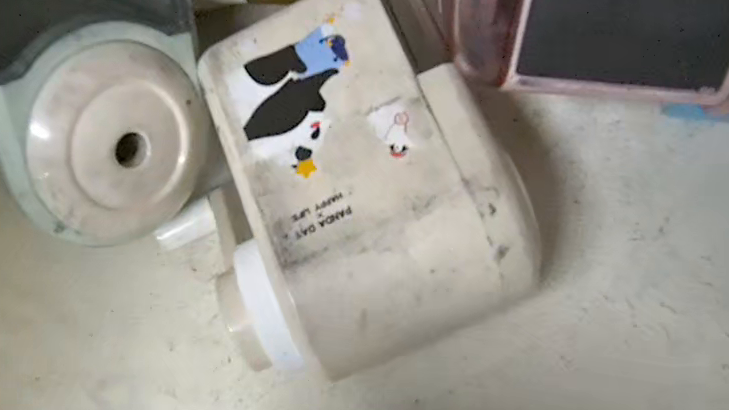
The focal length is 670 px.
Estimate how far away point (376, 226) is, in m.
0.146
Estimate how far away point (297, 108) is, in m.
0.153
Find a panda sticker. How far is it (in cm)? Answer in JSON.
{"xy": [288, 107], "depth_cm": 15.3}
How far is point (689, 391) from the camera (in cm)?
16.7
